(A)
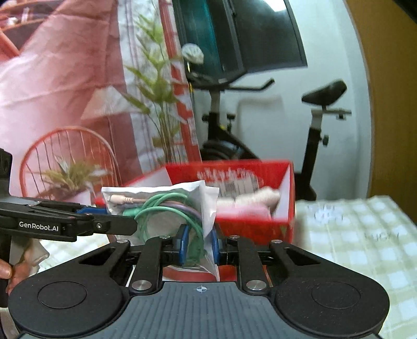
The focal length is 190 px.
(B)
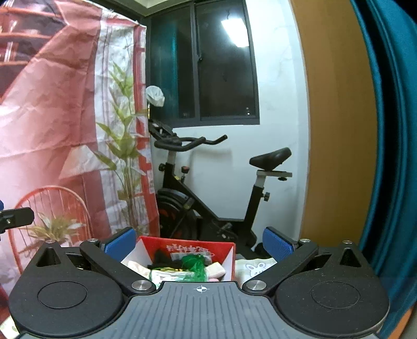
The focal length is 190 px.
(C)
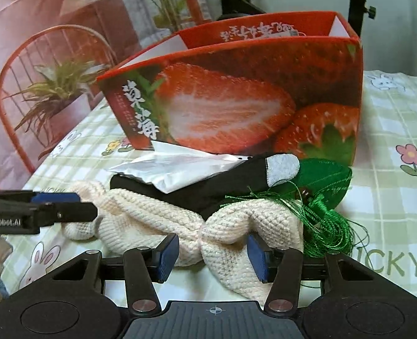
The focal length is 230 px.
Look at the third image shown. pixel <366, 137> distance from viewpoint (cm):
23.1
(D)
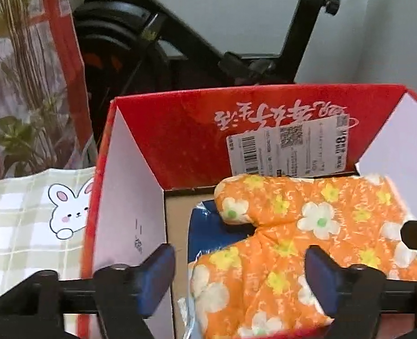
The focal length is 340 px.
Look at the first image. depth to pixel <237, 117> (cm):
133.2
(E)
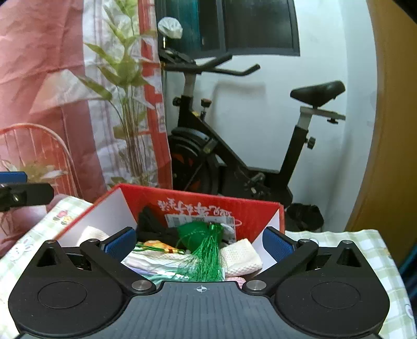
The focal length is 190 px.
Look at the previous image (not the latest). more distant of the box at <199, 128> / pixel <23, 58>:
pixel <23, 58>
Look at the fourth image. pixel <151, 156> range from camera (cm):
33.9
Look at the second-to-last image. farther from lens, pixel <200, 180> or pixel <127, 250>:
pixel <200, 180>
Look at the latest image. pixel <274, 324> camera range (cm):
3.9
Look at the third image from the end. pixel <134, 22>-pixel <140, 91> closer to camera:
pixel <140, 91>
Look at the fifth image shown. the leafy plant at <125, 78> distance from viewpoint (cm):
68.4
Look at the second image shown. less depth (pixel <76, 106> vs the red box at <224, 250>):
red box at <224, 250>
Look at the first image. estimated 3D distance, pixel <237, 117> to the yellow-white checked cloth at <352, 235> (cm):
119.4
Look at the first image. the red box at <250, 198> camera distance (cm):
31.3
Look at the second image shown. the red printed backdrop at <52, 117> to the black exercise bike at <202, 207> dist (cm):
100.8
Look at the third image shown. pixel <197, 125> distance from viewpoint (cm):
26.3
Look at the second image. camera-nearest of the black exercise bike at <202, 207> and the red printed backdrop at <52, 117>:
red printed backdrop
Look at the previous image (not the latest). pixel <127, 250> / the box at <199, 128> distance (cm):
14.7
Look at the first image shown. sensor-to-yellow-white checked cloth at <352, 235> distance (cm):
28.2
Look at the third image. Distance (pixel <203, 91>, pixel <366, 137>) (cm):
19.8
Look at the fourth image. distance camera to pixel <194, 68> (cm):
98.6
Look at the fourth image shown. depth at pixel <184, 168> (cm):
35.3
